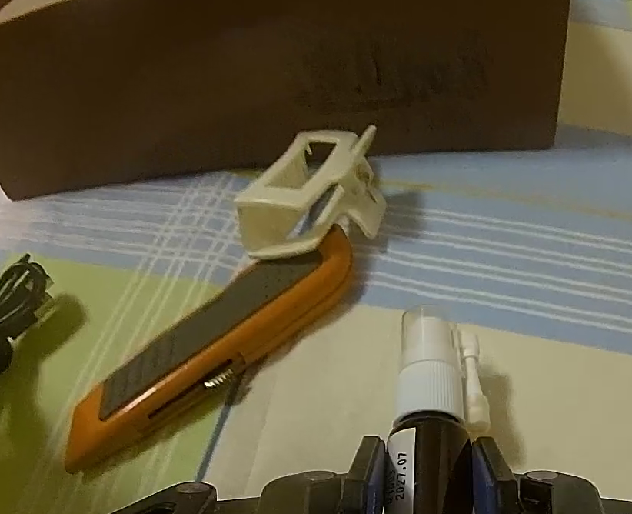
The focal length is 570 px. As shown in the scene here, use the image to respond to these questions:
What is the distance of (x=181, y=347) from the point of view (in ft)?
0.708

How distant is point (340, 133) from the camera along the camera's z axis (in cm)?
28.4

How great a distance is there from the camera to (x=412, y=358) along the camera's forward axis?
15.3cm

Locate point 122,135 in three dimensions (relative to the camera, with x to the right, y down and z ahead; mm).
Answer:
(-109, -68, 303)

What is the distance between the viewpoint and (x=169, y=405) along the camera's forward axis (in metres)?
0.210

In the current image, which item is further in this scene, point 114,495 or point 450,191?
point 450,191

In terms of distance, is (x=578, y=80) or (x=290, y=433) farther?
(x=578, y=80)

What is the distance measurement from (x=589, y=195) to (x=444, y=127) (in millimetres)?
79

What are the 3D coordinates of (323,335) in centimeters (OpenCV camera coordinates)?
(0.3, 3.1, 22.7)

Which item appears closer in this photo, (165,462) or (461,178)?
(165,462)

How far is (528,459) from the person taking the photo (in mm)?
173

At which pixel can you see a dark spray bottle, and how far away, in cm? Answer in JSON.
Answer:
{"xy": [427, 474], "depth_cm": 12.1}

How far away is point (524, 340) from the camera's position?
0.674 feet

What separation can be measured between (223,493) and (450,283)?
0.122 metres

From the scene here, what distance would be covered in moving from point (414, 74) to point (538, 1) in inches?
2.65

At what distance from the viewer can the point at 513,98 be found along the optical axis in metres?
0.260

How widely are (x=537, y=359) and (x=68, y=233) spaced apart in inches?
10.12

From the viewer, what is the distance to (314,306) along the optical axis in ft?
0.741
